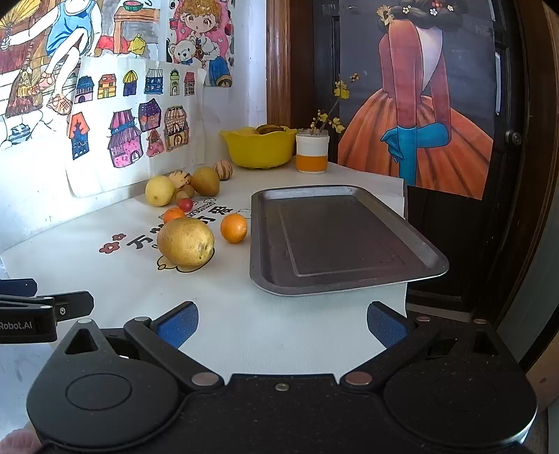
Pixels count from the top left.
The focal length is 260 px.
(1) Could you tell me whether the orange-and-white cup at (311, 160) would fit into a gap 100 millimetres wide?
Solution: yep
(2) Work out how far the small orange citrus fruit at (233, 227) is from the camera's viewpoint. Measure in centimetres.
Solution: 30.3 centimetres
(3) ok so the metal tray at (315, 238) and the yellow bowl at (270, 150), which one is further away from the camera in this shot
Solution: the yellow bowl
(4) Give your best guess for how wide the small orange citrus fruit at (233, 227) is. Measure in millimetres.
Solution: 34 millimetres
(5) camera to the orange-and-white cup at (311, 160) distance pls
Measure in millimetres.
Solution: 603 millimetres
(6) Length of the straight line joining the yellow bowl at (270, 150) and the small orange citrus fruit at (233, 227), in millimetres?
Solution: 368 millimetres
